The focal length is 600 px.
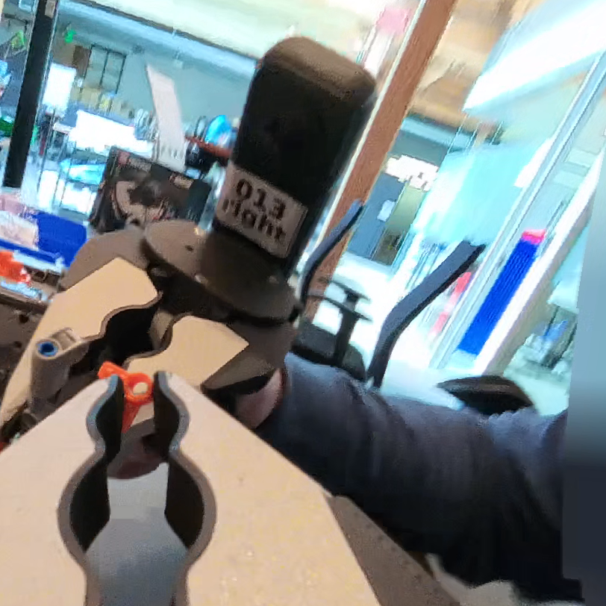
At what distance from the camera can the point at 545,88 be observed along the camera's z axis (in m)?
5.834

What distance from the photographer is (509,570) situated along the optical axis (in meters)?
0.413

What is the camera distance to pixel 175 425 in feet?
0.367

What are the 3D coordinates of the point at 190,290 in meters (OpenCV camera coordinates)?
(-0.048, -0.003, 0.250)

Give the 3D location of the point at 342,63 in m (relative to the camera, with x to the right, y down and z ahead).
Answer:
(0.007, -0.079, 0.249)

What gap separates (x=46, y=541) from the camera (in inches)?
2.90

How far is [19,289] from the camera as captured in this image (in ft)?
1.027

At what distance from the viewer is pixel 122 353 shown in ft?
0.745

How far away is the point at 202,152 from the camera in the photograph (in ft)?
9.508

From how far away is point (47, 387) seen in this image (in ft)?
0.499

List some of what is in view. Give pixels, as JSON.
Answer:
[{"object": "little peg", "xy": [130, 396]}]
